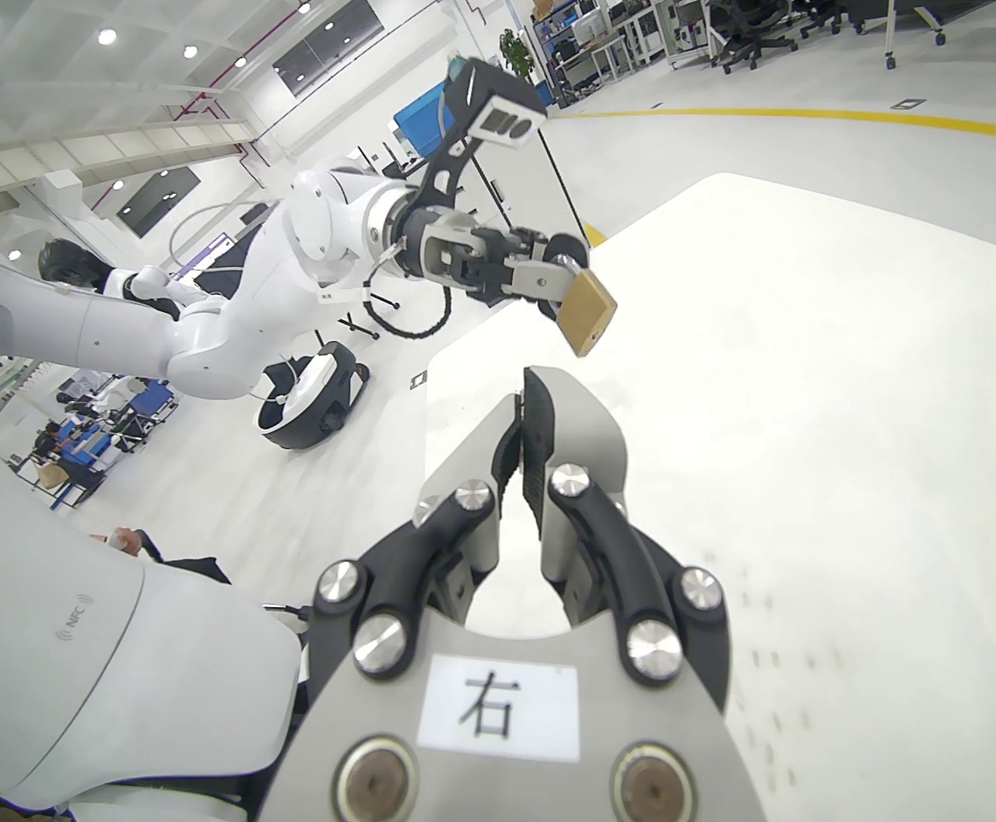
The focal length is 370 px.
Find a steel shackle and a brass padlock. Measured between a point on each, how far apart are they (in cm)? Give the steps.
Steel shackle: at (566, 260), depth ≈ 23.9 cm
Brass padlock: at (588, 312), depth ≈ 22.4 cm
Offset in the image plane ≈ 3.8 cm
Depth offset = 23.9 − 22.4 = 1.5 cm
Straight-line distance = √(offset in the image plane² + depth offset²) = √(3.8² + 1.5²) = 4.1 cm
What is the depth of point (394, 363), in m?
2.510
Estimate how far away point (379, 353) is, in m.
2.768
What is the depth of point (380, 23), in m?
4.642
